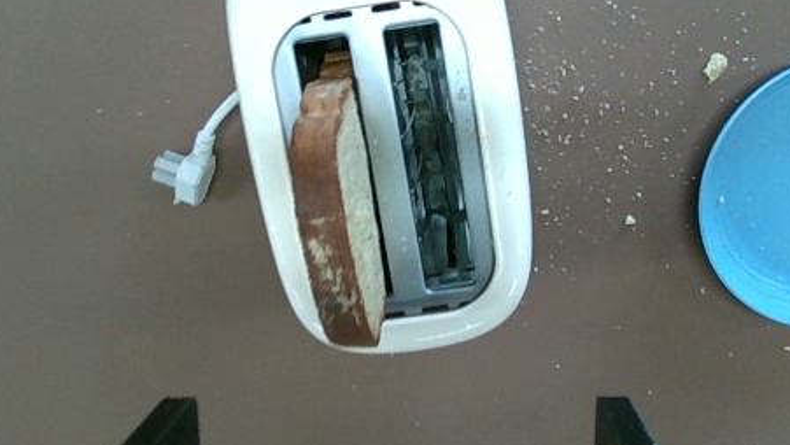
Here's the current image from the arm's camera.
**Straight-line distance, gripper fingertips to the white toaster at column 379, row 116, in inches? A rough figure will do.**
7

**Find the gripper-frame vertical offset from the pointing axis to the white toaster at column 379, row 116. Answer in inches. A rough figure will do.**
3 up

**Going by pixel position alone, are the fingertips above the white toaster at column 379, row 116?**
no

